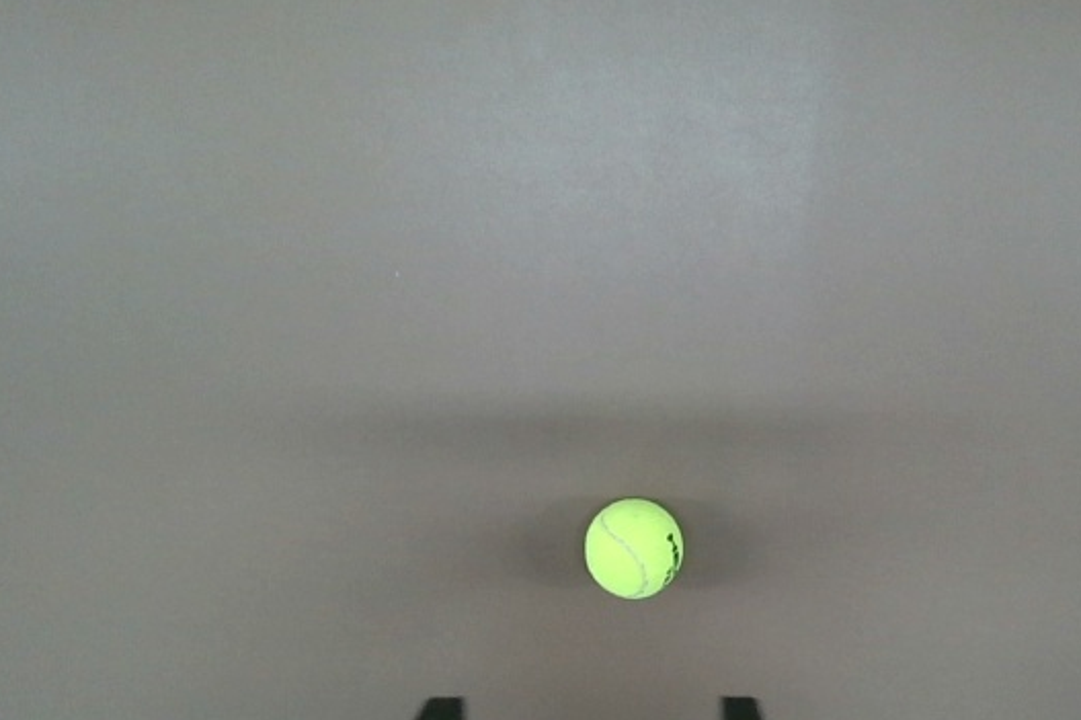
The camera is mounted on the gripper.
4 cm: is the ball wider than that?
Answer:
yes
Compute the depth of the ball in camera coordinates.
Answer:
50 cm from the camera.
